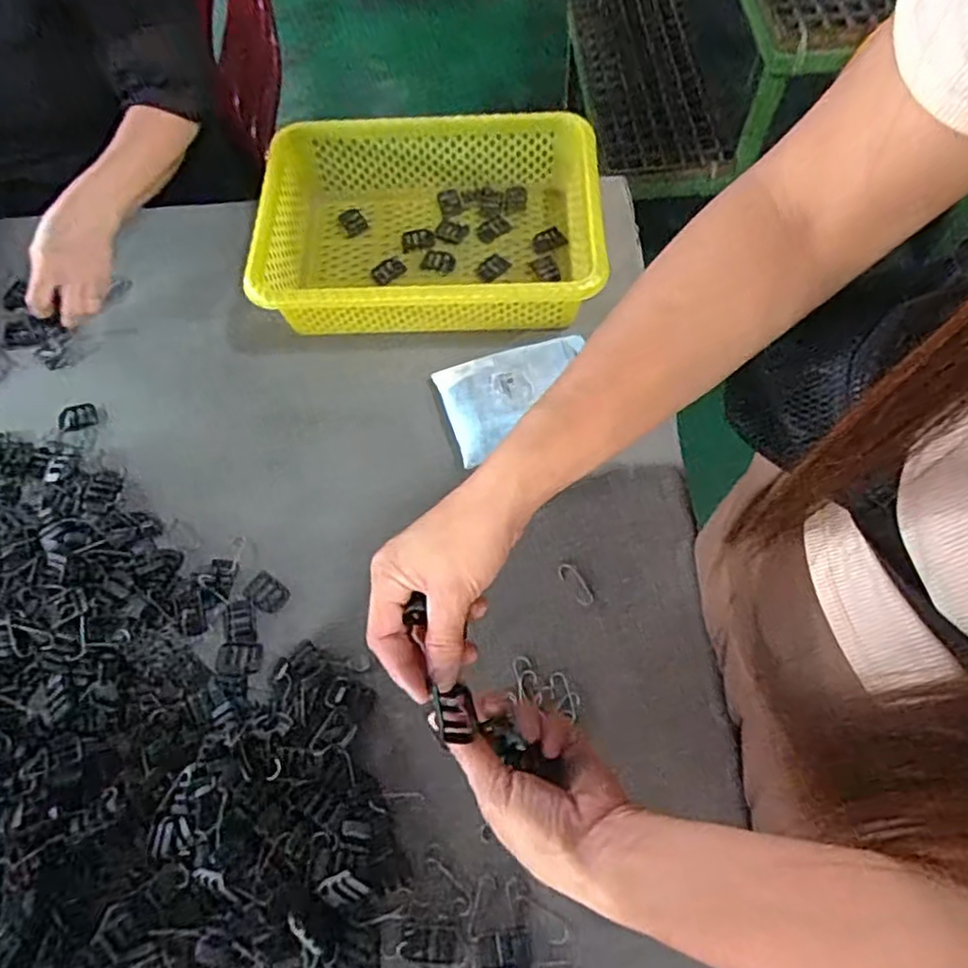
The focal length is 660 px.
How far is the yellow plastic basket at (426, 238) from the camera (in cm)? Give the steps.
Edges: (252, 228), (604, 219)
Physical size ≈ 38.3 cm
Size in pixels = √((604 − 252)² + (228 − 219)²) = 352 px
Distance from the camera = focal length × physical size ÷ size in pixels = 660 × 38.3 ÷ 352 = 71.8 cm
